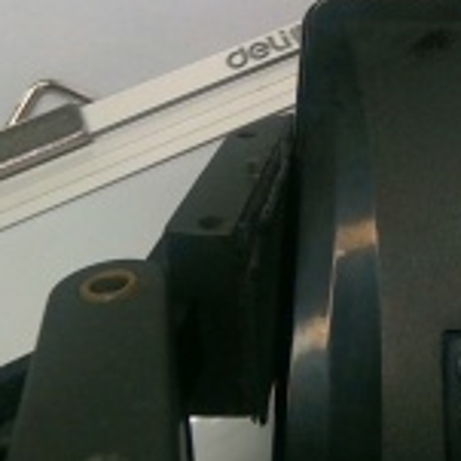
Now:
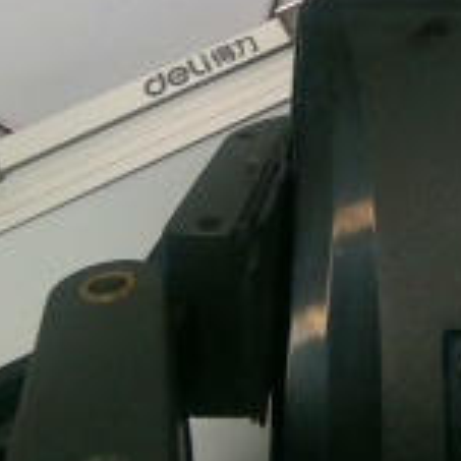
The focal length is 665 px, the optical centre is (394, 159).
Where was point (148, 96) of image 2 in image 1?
[230, 68]
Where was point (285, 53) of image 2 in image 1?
hidden
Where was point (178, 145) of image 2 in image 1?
[259, 115]
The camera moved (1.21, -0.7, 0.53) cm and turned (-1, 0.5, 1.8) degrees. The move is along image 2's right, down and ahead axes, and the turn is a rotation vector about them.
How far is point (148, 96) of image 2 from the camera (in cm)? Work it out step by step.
Same point in image 1: (230, 68)
Lens distortion: small
Corrected for the turn = (230, 68) rotated by (1, -0.5, -1.8) degrees = (220, 61)
Parallax in x = 220 − 148 = 72 px
Pixels from centre = 220 − 394 = -174 px
Depth = (focal length × move right − pixels from centre × move ahead) ÷ parallax = (665 × 1.21 − (-174) × 0.53) ÷ 72 = (804.65 − (-92.22)) ÷ 72 = 896.87 ÷ 72 = 12.5 cm
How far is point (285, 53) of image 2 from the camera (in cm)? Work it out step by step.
Same point in image 1: hidden, so can't triangulate
Depth by eye ≈ 12.5 cm
